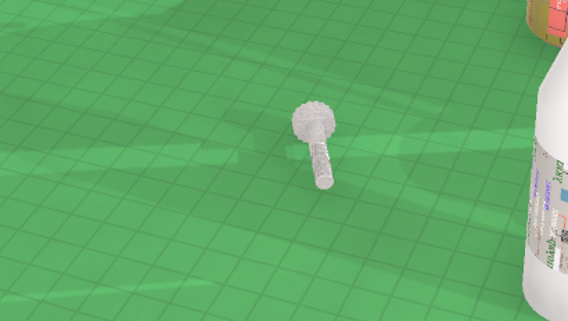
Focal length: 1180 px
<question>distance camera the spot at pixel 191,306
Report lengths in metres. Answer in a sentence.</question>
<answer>Measured from the camera, the spot at pixel 191,306 is 0.691m away.</answer>
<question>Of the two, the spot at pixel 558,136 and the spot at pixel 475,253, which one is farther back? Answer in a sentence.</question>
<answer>For the spot at pixel 558,136 versus the spot at pixel 475,253, the deeper object is the spot at pixel 475,253.</answer>
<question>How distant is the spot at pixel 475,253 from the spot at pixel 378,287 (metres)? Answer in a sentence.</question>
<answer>The segment joining the spot at pixel 378,287 and the spot at pixel 475,253 has a length of 0.064m.</answer>
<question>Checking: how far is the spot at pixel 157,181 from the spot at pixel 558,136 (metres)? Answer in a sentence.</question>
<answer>Between the spot at pixel 157,181 and the spot at pixel 558,136, the distance is 0.296m.</answer>
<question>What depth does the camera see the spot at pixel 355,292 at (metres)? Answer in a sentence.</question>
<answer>The camera sees the spot at pixel 355,292 at a depth of 0.691m.</answer>
